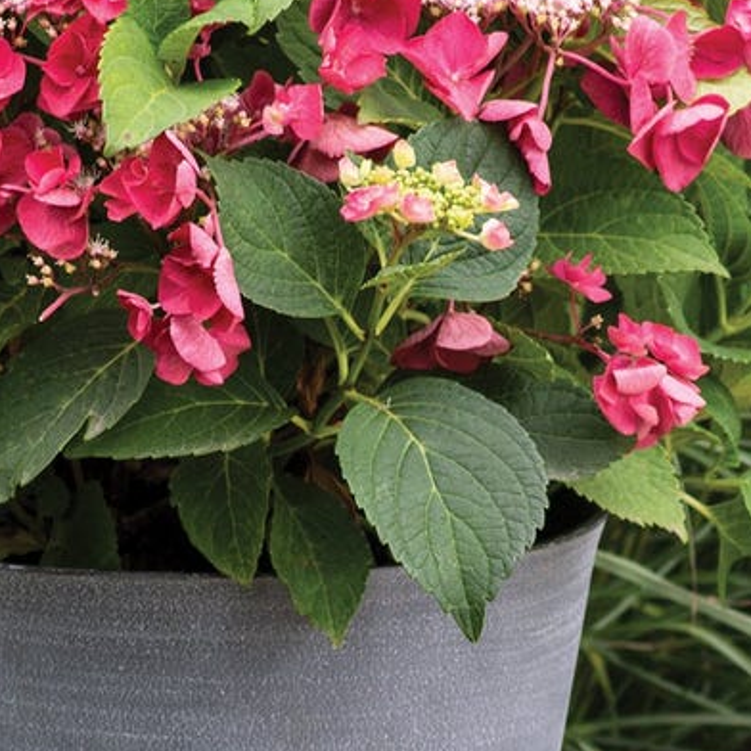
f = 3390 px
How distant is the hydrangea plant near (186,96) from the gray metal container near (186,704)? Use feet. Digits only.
1.0
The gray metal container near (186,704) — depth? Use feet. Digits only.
5.2
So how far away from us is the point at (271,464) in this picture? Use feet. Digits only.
5.3
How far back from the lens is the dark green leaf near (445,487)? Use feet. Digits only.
4.9
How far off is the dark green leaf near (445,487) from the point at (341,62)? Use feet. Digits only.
0.6
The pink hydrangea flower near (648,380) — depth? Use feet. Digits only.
5.0
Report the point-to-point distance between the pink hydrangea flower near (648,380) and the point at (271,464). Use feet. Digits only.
0.6
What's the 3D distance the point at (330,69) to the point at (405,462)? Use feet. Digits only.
0.6
